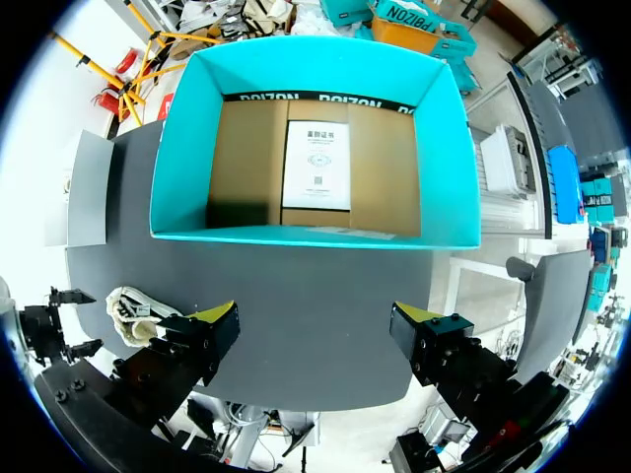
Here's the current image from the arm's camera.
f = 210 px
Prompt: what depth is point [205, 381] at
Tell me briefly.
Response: In camera coordinates, point [205, 381] has a depth of 2.5 inches.

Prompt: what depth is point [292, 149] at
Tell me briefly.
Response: In camera coordinates, point [292, 149] has a depth of 13.5 inches.

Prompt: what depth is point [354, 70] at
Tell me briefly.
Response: In camera coordinates, point [354, 70] has a depth of 9.9 inches.

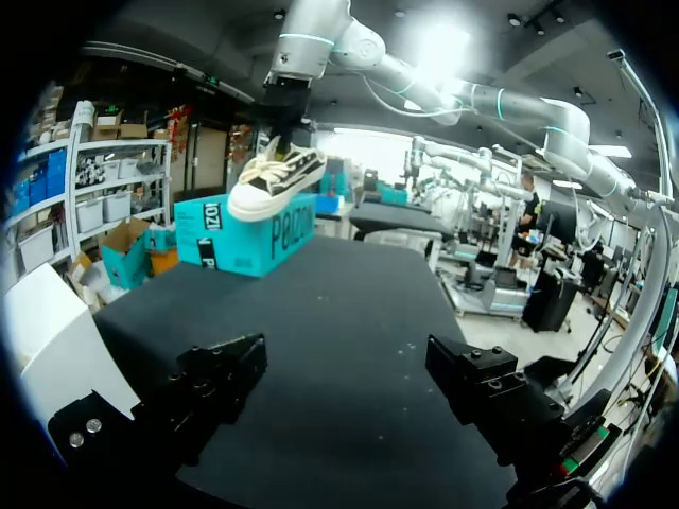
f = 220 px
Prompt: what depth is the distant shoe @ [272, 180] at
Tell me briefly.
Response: In camera coordinates, the distant shoe @ [272, 180] has a depth of 14.0 inches.

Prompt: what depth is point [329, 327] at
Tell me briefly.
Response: In camera coordinates, point [329, 327] has a depth of 13.5 inches.

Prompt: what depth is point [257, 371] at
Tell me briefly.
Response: In camera coordinates, point [257, 371] has a depth of 3.6 inches.

